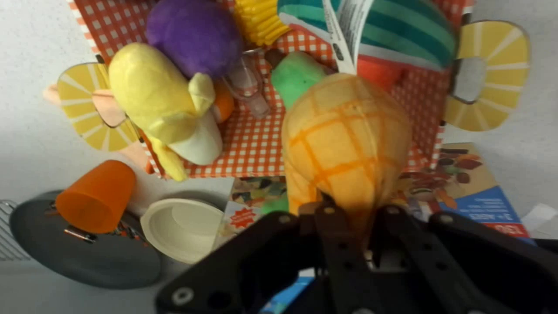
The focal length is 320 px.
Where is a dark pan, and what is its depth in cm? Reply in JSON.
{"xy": [78, 257], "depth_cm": 59.5}
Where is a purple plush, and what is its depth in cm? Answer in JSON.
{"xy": [194, 35], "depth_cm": 24.2}
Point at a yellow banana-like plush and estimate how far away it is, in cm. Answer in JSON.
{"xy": [148, 87], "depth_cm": 23.6}
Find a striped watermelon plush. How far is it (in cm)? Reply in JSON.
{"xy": [405, 35], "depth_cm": 19.0}
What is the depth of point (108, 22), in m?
0.24
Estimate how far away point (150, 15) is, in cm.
25.6
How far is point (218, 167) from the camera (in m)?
0.32
